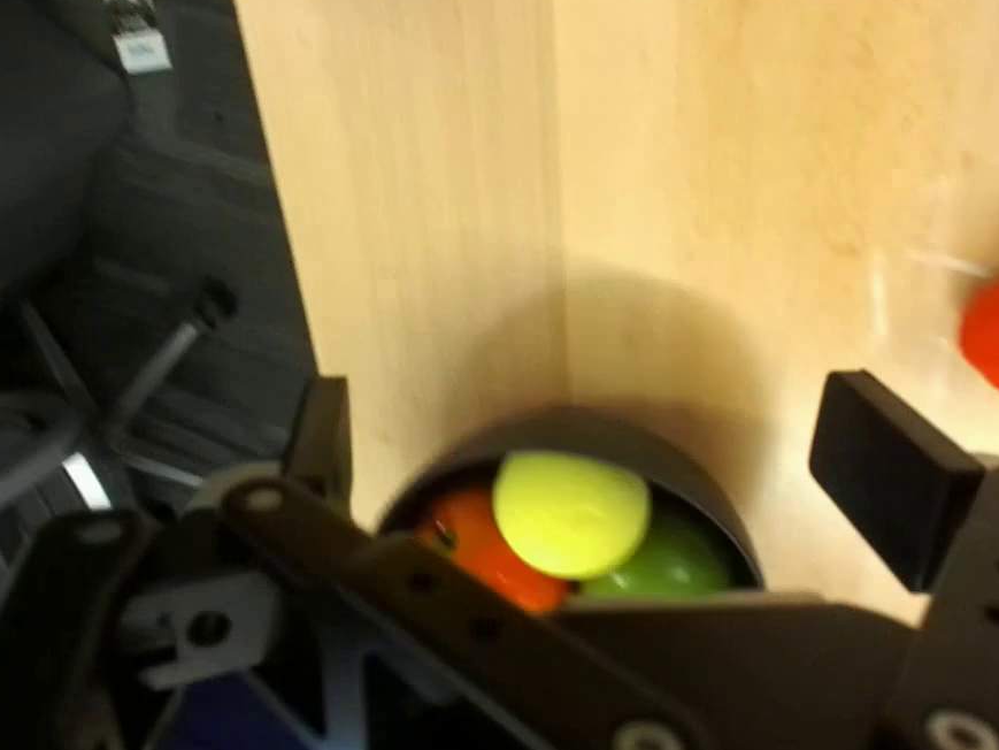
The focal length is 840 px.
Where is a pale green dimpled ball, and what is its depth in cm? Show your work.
Position in the image: (570, 503)
Endpoints: (493, 497), (644, 535)
Size in pixels = sqrt((644 - 493)^2 + (535 - 497)^2) = 156 px
True size ≈ 6.0 cm
Distance from the camera = focal length * true size / size in pixels = 840 * 6.0 / 156 = 32.3 cm
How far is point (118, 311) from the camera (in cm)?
160.5
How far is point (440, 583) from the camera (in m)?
0.087
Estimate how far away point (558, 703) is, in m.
0.071
